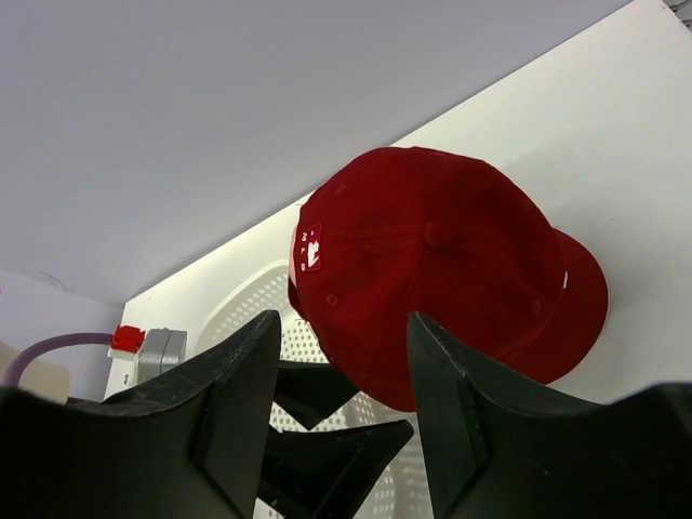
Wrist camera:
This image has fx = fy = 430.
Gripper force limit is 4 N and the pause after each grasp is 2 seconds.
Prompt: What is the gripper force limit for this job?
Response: The gripper force limit is 4 N.

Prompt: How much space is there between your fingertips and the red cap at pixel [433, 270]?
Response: 10 cm

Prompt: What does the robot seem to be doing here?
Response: It seems to be moving a cap into or out of a white basket.

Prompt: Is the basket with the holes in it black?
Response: No, the basket with the holes is white.

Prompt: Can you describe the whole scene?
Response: A red baseball cap lies partly over a white perforated basket on a white surface, next to a plain pale wall. Dark gripper parts fill the lower part of the view, and a purple cable with a red connector is at the left.

